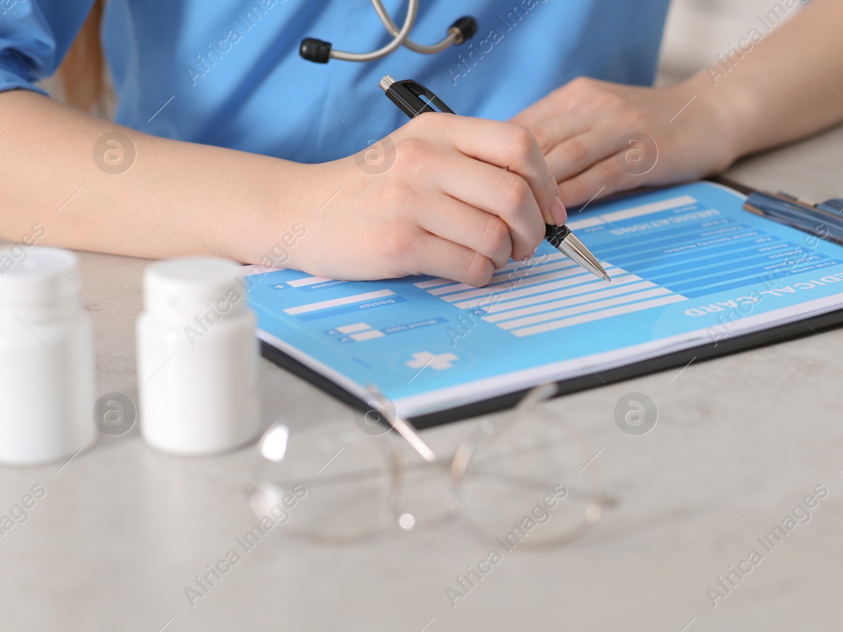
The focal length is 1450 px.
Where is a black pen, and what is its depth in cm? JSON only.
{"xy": [418, 105], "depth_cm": 64.9}
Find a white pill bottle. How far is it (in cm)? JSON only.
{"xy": [197, 358], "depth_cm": 47.7}
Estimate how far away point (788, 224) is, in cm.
68.5
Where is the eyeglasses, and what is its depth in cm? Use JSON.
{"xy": [422, 484], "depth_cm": 48.3}
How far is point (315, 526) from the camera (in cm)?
46.4
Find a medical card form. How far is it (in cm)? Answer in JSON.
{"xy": [572, 308], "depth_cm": 59.2}
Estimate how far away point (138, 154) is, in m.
0.648
